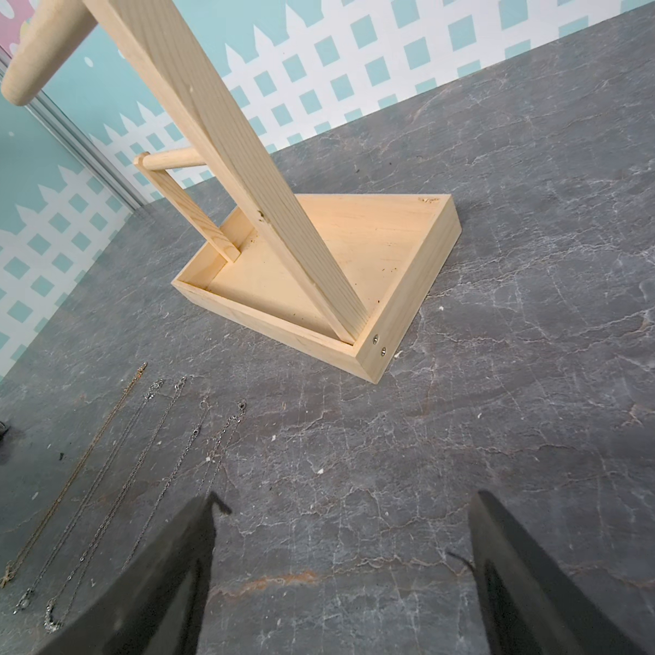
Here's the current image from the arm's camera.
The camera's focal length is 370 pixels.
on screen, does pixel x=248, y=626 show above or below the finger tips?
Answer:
Below
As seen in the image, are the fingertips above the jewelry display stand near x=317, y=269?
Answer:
No
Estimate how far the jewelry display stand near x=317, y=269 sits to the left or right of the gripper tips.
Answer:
Left by 0.6 inches
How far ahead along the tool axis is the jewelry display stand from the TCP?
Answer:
About 5.5 inches
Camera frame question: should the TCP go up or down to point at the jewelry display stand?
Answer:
Up
